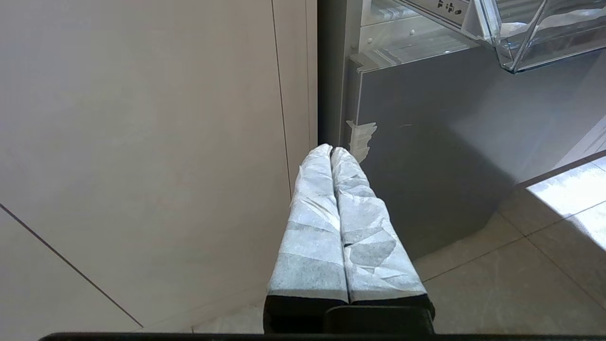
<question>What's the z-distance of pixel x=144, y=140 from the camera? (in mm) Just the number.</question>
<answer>466</answer>
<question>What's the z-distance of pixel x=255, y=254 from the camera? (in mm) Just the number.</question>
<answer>802</answer>
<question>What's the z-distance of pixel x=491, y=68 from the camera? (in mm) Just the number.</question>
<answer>545</answer>
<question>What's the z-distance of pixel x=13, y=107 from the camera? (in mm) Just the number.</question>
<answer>372</answer>
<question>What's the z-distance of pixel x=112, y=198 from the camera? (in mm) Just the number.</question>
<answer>514</answer>
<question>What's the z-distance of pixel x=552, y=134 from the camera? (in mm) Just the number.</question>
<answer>1051</answer>
